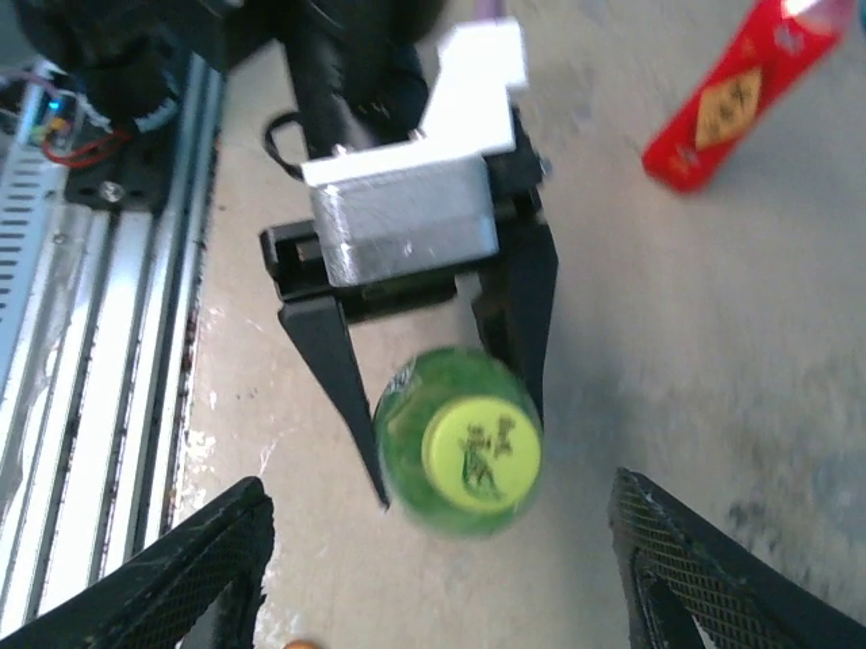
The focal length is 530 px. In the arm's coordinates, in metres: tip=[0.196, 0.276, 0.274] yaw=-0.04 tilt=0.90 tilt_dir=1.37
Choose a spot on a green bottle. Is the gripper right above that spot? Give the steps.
Green bottle: pixel (455, 419)
Going straight down, the gripper lands at: (366, 532)
Error right in the image ~ 0.010 m
Error up in the image ~ 0.022 m
Image right, in the arm's axes = (cos(yaw), sin(yaw)) = (cos(-0.04), sin(-0.04)) = (0.999, -0.040)
Image up, in the arm's axes = (-sin(yaw), cos(yaw)) = (0.040, 0.999)
Move = error right * image right + error up * image up = 0.010 * (0.999, -0.040) + 0.022 * (0.040, 0.999) = (0.011, 0.022) m
Goal = tip + move = (0.196, 0.276) + (0.011, 0.022) = (0.207, 0.298) m
Distance to move = sqrt(0.011**2 + 0.022**2) = 0.025 m
Lined up (within 0.02 m)? 0.025 >= 0.02, so no
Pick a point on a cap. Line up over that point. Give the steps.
Cap: pixel (482, 442)
Going straight down, the gripper lands at: (366, 532)
Error right in the image ~ 0.017 m
Error up in the image ~ 0.017 m
Image right, in the arm's axes = (cos(yaw), sin(yaw)) = (cos(-0.04), sin(-0.04)) = (0.999, -0.040)
Image up, in the arm's axes = (-sin(yaw), cos(yaw)) = (0.040, 0.999)
Move = error right * image right + error up * image up = 0.017 * (0.999, -0.040) + 0.017 * (0.040, 0.999) = (0.018, 0.016) m
Goal = tip + move = (0.196, 0.276) + (0.018, 0.016) = (0.214, 0.292) m
Distance to move = sqrt(0.018**2 + 0.016**2) = 0.024 m
Lined up before the move (within 0.02 m)? 0.024 >= 0.02, so no
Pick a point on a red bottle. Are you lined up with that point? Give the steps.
Red bottle: pixel (786, 34)
Going straight down, the gripper lands at: (366, 532)
Error right in the image ~ 0.246 m
Error up in the image ~ 0.292 m
Image right, in the arm's axes = (cos(yaw), sin(yaw)) = (cos(-0.04), sin(-0.04)) = (0.999, -0.040)
Image up, in the arm's axes = (-sin(yaw), cos(yaw)) = (0.040, 0.999)
Move = error right * image right + error up * image up = 0.246 * (0.999, -0.040) + 0.292 * (0.040, 0.999) = (0.257, 0.282) m
Goal = tip + move = (0.196, 0.276) + (0.257, 0.282) = (0.453, 0.558) m
Distance to move = sqrt(0.257**2 + 0.282**2) = 0.382 m
Lined up (within 0.02 m)? 0.382 >= 0.02, so no
